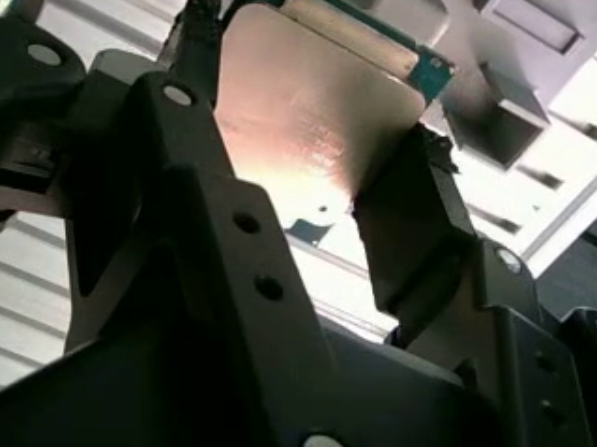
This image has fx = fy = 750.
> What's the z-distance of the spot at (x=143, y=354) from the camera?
7.2cm
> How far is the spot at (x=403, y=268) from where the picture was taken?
13.8cm
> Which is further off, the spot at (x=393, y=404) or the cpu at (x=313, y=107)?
the cpu at (x=313, y=107)
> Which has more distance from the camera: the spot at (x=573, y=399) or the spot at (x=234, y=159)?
the spot at (x=234, y=159)
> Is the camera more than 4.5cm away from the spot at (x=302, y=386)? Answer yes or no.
yes
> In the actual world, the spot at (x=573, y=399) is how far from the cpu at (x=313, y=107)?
7.7cm
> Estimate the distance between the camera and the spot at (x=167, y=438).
6.6cm
